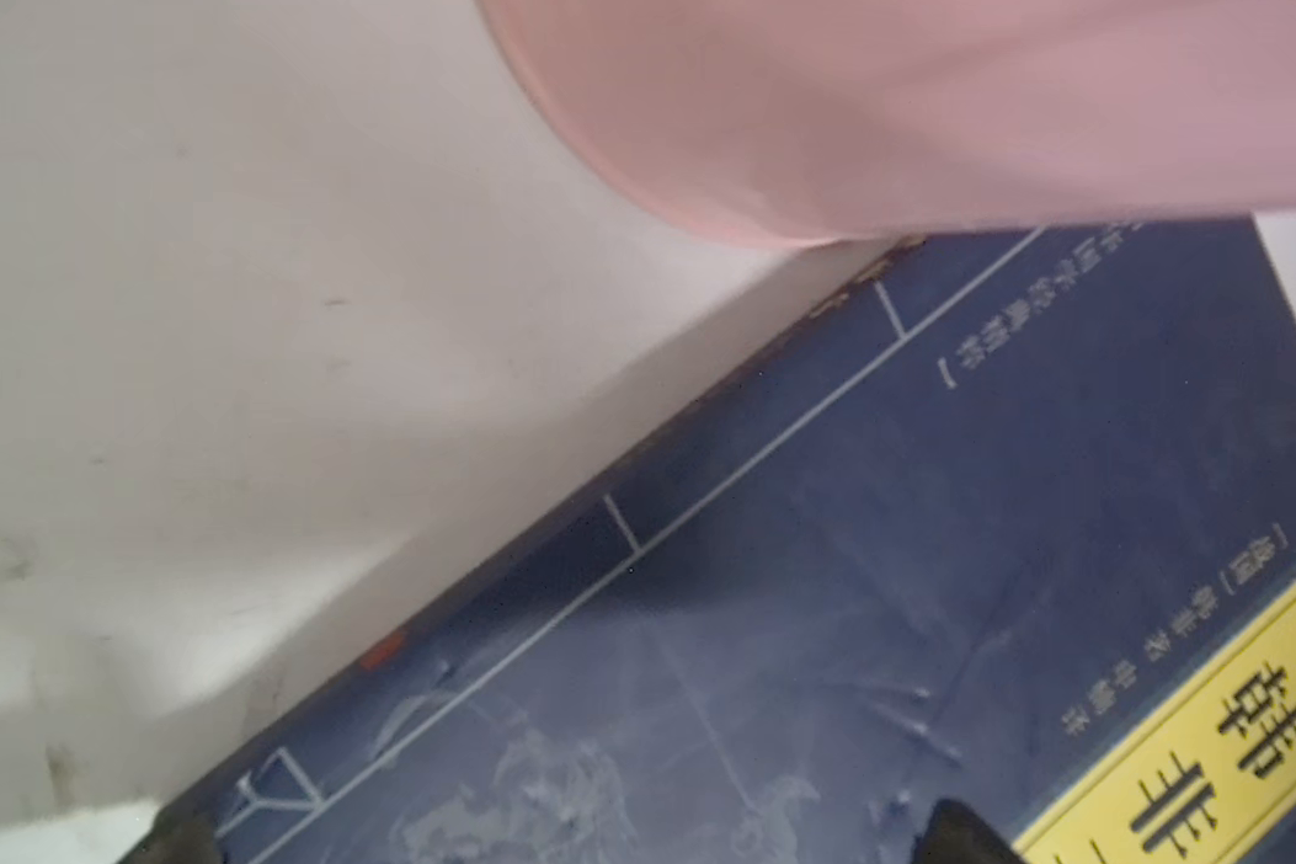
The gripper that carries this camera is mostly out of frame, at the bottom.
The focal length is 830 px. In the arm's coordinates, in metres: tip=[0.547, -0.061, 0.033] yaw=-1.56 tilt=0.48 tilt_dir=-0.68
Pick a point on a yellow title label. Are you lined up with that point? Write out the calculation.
Yellow title label: pixel (1289, 699)
Going straight down, the gripper lands at: (539, 774)
Gap right in the picture ≈ 0.133 m
Gap up in the picture ≈ -0.007 m (measured in the arm's xy plane; from this camera angle, the point appears above the landing spot)
Picture right, in the arm's axes = (cos(yaw), sin(yaw)) = (cos(-1.56), sin(-1.56)) = (0.011, -1.000)
Picture up, in the arm's axes = (-sin(yaw), cos(yaw)) = (1.000, 0.011)
Move = gap right × picture right + gap up × picture up = 0.133 × (0.011, -1.000) + (-0.007) × (1.000, 0.011) = (-0.006, -0.133) m
Target = tip + move = (0.547, -0.061) + (-0.006, -0.133) = (0.541, -0.194) m
Distance to move = √((-0.006)² + (-0.133)²) = 0.133 m
Lined up (within 0.02 m)? 0.133 ≥ 0.02, so no
